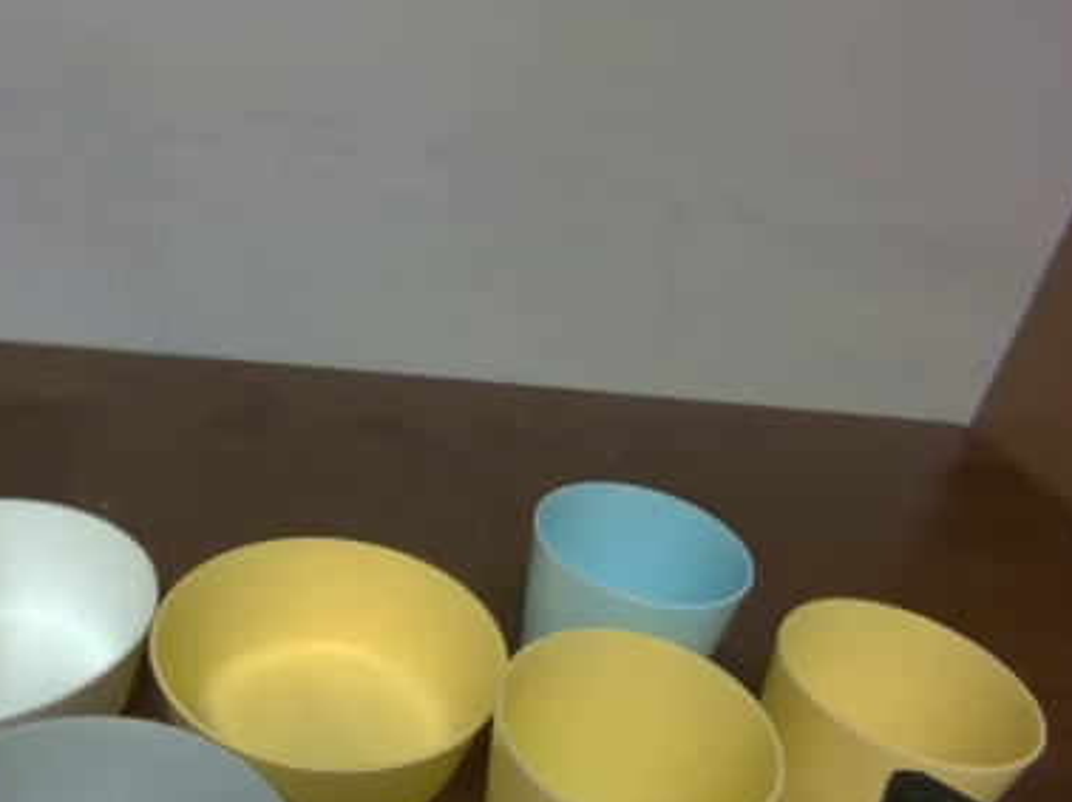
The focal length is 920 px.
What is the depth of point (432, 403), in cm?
58.9
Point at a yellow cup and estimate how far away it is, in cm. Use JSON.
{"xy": [636, 760], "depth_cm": 28.2}
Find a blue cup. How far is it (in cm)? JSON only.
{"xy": [642, 565], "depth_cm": 35.3}
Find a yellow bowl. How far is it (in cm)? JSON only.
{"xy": [327, 650], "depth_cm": 36.6}
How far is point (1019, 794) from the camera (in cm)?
35.6
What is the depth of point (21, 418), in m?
0.500
